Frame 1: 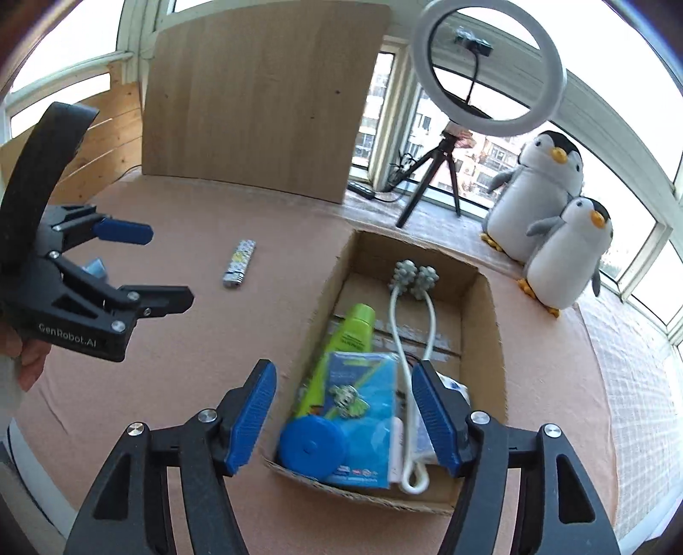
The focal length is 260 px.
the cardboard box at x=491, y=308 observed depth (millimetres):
253
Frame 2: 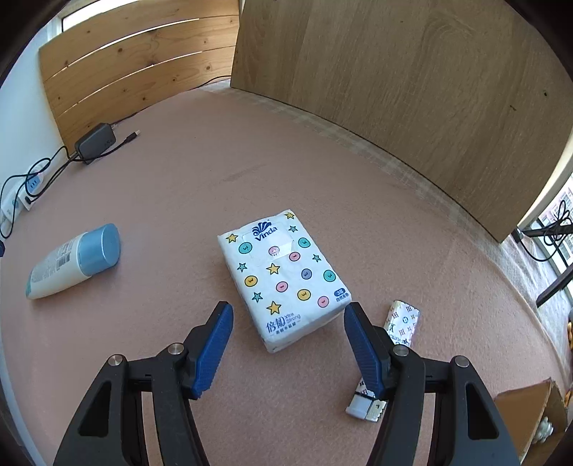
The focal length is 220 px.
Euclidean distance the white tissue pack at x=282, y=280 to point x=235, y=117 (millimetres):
274
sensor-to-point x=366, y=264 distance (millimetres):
159
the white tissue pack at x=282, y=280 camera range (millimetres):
118
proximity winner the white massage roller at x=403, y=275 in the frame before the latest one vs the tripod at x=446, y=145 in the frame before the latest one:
white massage roller
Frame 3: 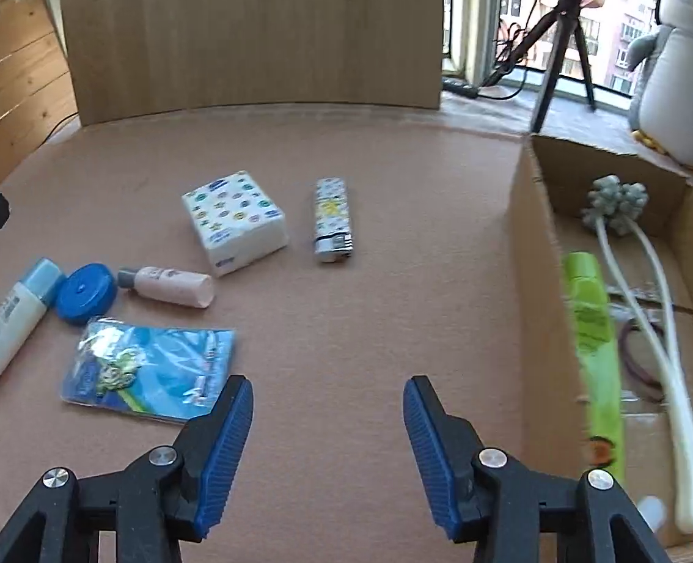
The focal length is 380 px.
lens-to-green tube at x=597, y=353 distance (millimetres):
165
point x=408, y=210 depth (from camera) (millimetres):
274
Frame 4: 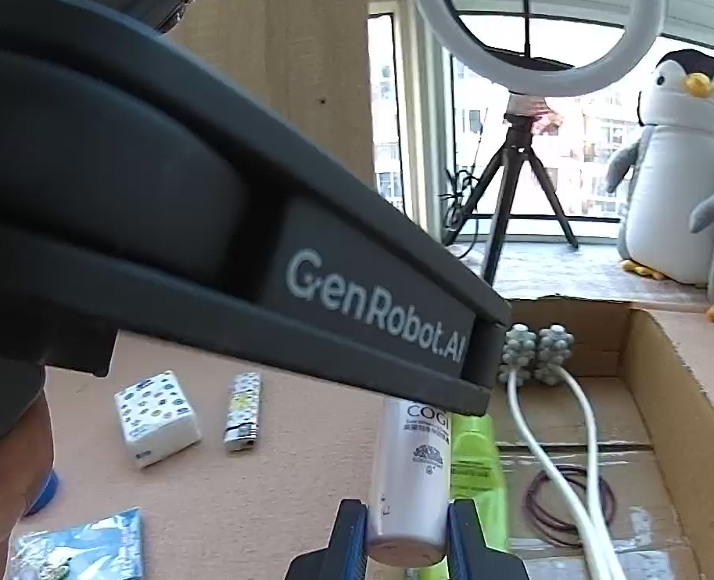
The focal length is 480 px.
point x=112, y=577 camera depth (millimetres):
216
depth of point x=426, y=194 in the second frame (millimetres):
213
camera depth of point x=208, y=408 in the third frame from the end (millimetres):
100
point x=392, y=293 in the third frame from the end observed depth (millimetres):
147
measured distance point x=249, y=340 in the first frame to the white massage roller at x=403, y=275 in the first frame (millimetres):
179
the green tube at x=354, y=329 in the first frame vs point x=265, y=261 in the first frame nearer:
green tube at x=354, y=329 in the first frame
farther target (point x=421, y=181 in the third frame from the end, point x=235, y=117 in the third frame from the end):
point x=235, y=117 in the third frame from the end
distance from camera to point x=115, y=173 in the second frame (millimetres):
206
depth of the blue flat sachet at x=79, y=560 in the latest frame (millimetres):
227
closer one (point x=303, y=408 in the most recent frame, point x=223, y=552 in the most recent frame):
point x=223, y=552 in the most recent frame
